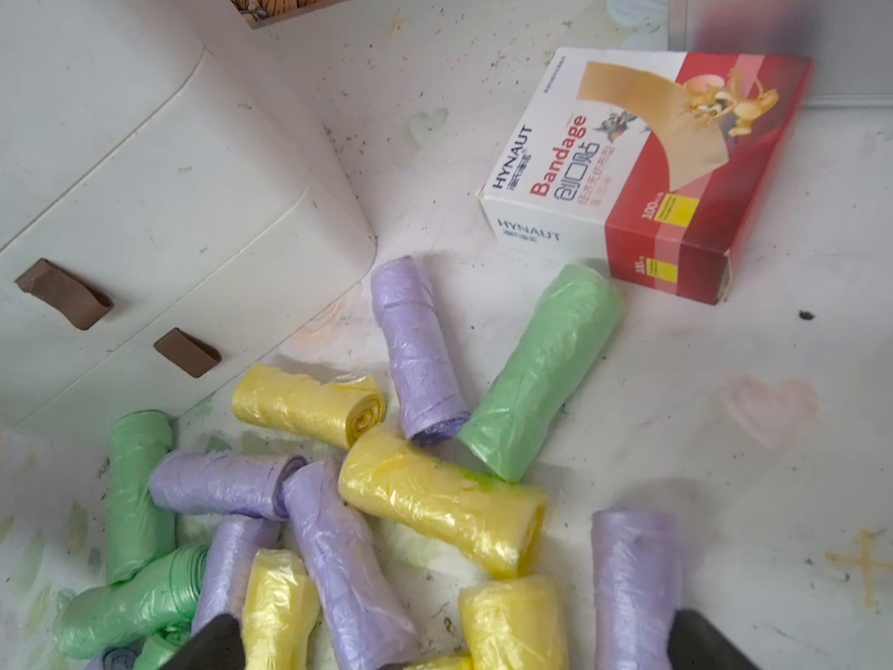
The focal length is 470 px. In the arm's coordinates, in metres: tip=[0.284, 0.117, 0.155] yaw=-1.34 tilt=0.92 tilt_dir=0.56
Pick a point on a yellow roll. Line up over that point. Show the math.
Yellow roll: at (510, 611)
Spot straight below the gripper: (580, 599)
Offset right in the image ≈ -0.023 m
Offset up in the image ≈ -0.004 m
Image right, in the arm's axes = (cos(yaw), sin(yaw)) = (cos(-1.34), sin(-1.34)) = (0.229, -0.973)
Image up, in the arm's axes = (-sin(yaw), cos(yaw)) = (0.973, 0.229)
Move = offset right * image right + offset up * image up = -0.023 * (0.229, -0.973) + (-0.004) * (0.973, 0.229) = (-0.009, 0.021) m
New position = tip + move = (0.284, 0.117) + (-0.009, 0.021) = (0.275, 0.138) m
Length of the move = sqrt((-0.009)^2 + 0.021^2) = 0.023 m
Lined up already (within 0.02 m)? 0.023 >= 0.02, so no
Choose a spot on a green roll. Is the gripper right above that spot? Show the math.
Green roll: at (576, 317)
Spot straight below the gripper: (580, 599)
Offset right in the image ≈ 0.015 m
Offset up in the image ≈ 0.119 m
Image right, in the arm's axes = (cos(yaw), sin(yaw)) = (cos(-1.34), sin(-1.34)) = (0.229, -0.973)
Image up, in the arm's axes = (-sin(yaw), cos(yaw)) = (0.973, 0.229)
Move = offset right * image right + offset up * image up = 0.015 * (0.229, -0.973) + 0.119 * (0.973, 0.229) = (0.119, 0.013) m
New position = tip + move = (0.284, 0.117) + (0.119, 0.013) = (0.403, 0.130) m
Length of the move = sqrt(0.119^2 + 0.013^2) = 0.120 m
Lined up (within 0.02 m)? 0.120 >= 0.02, so no
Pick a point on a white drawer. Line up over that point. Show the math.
White drawer: at (2, 49)
Spot straight below the gripper: (580, 599)
Offset right in the image ≈ -0.159 m
Offset up in the image ≈ 0.175 m
Image right, in the arm's axes = (cos(yaw), sin(yaw)) = (cos(-1.34), sin(-1.34)) = (0.229, -0.973)
Image up, in the arm's axes = (-sin(yaw), cos(yaw)) = (0.973, 0.229)
Move = offset right * image right + offset up * image up = -0.159 * (0.229, -0.973) + 0.175 * (0.973, 0.229) = (0.134, 0.195) m
New position = tip + move = (0.284, 0.117) + (0.134, 0.195) = (0.418, 0.312) m
Length of the move = sqrt(0.134^2 + 0.195^2) = 0.237 m
Lined up already (within 0.02 m)? 0.237 >= 0.02, so no
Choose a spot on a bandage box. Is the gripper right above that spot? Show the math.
Bandage box: at (632, 170)
Spot straight below the gripper: (580, 599)
Offset right in the image ≈ 0.050 m
Offset up in the image ≈ 0.183 m
Image right, in the arm's axes = (cos(yaw), sin(yaw)) = (cos(-1.34), sin(-1.34)) = (0.229, -0.973)
Image up, in the arm's axes = (-sin(yaw), cos(yaw)) = (0.973, 0.229)
Move = offset right * image right + offset up * image up = 0.050 * (0.229, -0.973) + 0.183 * (0.973, 0.229) = (0.190, -0.007) m
New position = tip + move = (0.284, 0.117) + (0.190, -0.007) = (0.474, 0.110) m
Length of the move = sqrt(0.190^2 + (-0.007)^2) = 0.190 m
Lined up (within 0.02 m)? 0.190 >= 0.02, so no
